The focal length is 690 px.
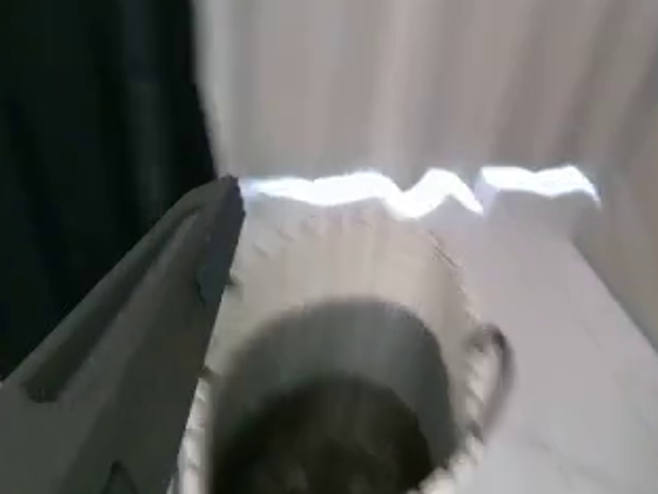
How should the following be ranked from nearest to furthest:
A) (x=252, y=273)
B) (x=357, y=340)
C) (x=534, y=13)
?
1. (x=252, y=273)
2. (x=357, y=340)
3. (x=534, y=13)

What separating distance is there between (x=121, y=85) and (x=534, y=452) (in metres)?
1.029

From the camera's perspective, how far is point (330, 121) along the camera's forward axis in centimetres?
156.7

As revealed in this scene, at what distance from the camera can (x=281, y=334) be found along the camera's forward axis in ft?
3.251

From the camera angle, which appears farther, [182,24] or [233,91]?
[233,91]

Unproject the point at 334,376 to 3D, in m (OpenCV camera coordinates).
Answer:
(0.011, 0.207, 1.120)

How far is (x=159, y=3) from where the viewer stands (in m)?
0.608

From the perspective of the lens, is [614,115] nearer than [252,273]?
No

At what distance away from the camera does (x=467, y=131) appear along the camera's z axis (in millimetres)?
1666

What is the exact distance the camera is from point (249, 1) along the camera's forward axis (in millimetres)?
1330

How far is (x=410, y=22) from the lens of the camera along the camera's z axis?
4.649 feet

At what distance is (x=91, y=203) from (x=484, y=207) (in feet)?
4.109

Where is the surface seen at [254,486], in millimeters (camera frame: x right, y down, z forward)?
(-107, 354, 1062)

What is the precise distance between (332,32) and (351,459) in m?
0.832

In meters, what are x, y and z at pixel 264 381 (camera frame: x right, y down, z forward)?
(-0.088, 0.189, 1.009)

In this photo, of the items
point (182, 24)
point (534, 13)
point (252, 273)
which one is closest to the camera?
point (182, 24)

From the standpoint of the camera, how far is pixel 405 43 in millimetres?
1453

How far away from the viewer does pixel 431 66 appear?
4.945 ft

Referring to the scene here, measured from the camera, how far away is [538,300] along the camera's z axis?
1550 mm

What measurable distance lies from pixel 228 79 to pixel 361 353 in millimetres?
671

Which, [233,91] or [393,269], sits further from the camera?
[233,91]

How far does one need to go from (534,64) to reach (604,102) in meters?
0.264

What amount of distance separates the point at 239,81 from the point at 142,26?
0.865m
